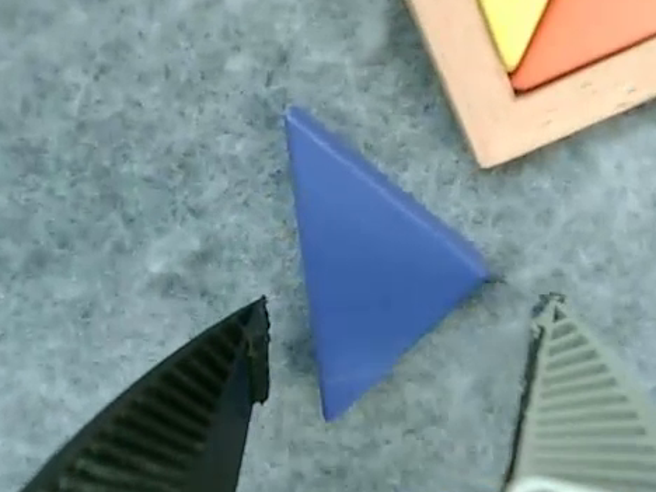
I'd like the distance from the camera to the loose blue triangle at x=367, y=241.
11.5 cm.
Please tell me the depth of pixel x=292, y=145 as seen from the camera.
11.1 cm.
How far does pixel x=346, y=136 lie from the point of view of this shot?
11.9 cm.
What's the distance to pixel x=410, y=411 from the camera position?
14.3 cm.
